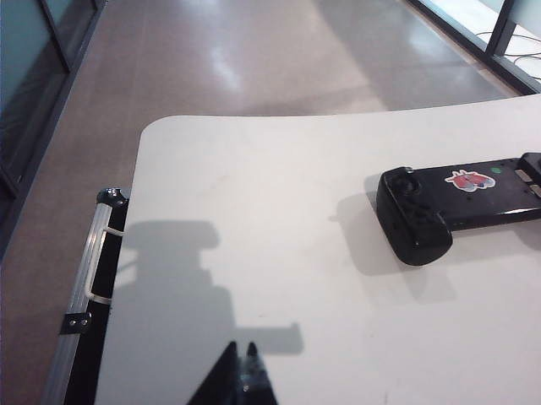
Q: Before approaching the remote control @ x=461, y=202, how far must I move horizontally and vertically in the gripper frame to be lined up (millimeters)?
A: Right by 189 millimeters, down by 106 millimeters.
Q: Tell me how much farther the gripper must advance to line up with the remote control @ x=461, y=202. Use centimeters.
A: 27.4 centimeters.
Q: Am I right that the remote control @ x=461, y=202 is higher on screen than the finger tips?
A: Yes.
